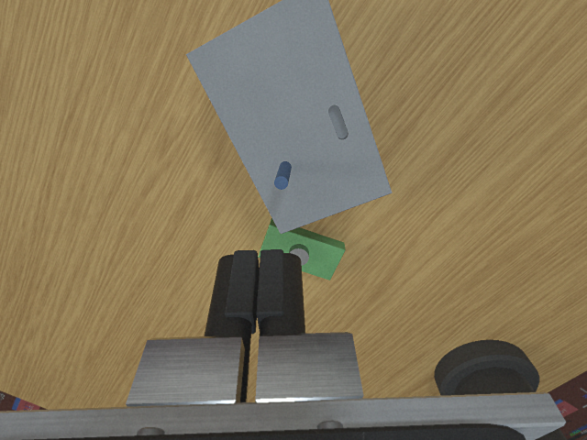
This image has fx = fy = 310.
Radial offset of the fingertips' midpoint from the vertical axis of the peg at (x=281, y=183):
1 centimeter
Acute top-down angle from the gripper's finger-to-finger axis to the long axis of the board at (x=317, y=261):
20°
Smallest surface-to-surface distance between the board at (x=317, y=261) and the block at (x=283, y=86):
2 centimeters
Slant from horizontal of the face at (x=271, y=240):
0°
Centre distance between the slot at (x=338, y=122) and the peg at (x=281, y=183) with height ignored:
4 centimeters
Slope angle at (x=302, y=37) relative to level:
0°
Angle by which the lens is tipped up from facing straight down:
27°
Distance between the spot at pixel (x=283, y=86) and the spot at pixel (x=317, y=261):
14 centimeters
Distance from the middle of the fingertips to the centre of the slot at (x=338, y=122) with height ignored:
5 centimeters
